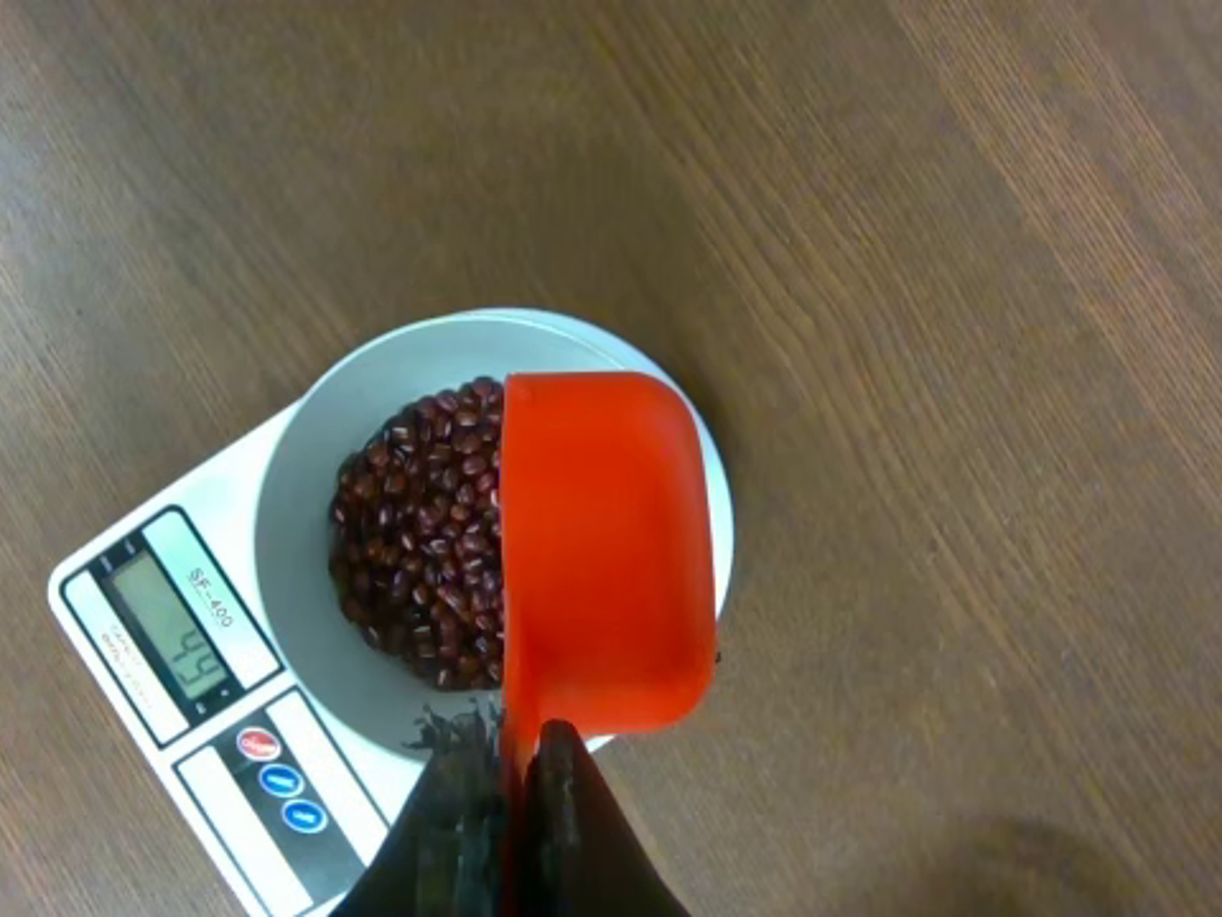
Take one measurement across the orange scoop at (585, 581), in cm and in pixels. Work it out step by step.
Actual size ~ 2.5 cm
Endpoints: (506, 582), (712, 580)
Size in pixels = sqrt((712 - 506)**2 + (582 - 580)**2) = 206 px
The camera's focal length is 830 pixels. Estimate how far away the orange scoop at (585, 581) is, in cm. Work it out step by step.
Distance = focal length * actual size / size in pixels = 830 * 2.5 / 206 = 10.1 cm
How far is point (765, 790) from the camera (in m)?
0.300
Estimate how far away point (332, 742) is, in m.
0.280
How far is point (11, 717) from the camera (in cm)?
30.1
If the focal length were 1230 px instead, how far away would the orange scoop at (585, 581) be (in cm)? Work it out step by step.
Distance = focal length * actual size / size in pixels = 1230 * 2.5 / 206 = 14.9 cm
